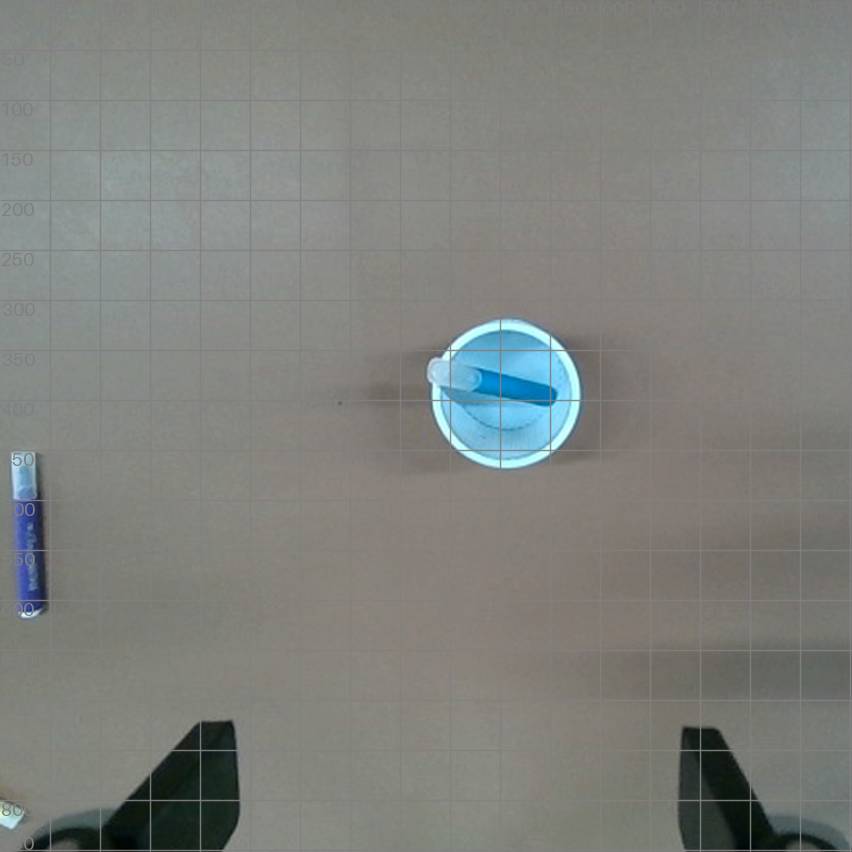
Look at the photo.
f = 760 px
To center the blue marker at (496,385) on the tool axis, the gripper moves two millimetres to the right and seventy-seven millimetres up.
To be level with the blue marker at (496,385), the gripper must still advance three hundred thirty millimetres.
